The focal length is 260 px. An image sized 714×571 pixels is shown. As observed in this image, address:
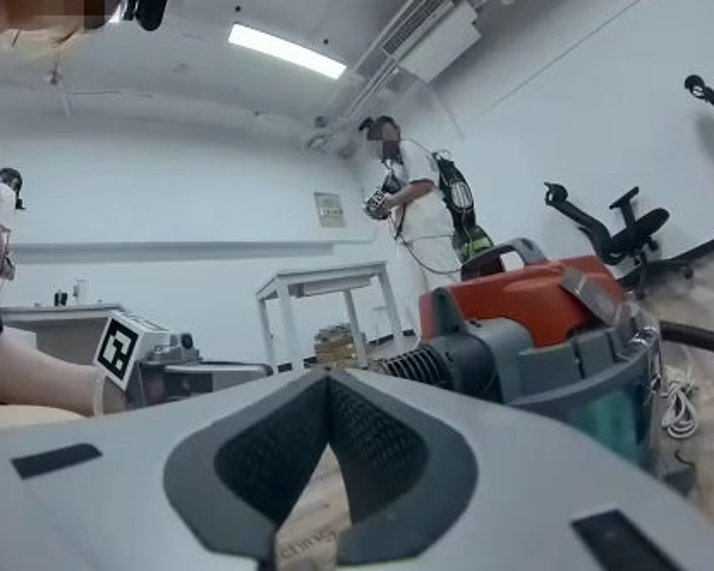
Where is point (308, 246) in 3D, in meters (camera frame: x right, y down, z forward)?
(-0.662, -0.532, 3.443)

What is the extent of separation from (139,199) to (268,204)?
1564 mm

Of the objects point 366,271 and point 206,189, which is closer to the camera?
point 366,271

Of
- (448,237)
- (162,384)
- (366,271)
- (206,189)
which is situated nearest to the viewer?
(162,384)

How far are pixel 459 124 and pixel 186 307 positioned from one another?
3783mm

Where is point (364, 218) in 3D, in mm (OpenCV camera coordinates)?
(138, -1087, 4136)

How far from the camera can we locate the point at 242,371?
0.761ft

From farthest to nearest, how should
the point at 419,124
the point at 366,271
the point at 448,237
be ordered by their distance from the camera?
the point at 419,124, the point at 366,271, the point at 448,237

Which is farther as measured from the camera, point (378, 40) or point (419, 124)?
point (419, 124)

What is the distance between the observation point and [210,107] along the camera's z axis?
2.502 meters

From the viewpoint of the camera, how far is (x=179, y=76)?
6.652ft

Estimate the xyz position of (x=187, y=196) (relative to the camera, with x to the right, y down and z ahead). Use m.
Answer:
(-1.942, -0.995, 2.491)

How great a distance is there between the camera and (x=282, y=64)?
7.837 feet

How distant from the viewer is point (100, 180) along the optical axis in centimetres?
187.3

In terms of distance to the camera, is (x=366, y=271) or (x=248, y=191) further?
(x=248, y=191)

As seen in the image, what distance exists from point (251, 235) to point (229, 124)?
5.546 ft

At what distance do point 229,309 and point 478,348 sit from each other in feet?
9.429

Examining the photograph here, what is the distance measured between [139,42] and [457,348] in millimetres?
3662

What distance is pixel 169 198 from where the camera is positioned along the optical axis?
235.0 centimetres

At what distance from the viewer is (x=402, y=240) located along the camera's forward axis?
1.378 metres

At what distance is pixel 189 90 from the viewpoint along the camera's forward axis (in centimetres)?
219.7

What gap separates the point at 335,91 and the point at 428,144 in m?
1.397

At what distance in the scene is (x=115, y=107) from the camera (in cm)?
188.2
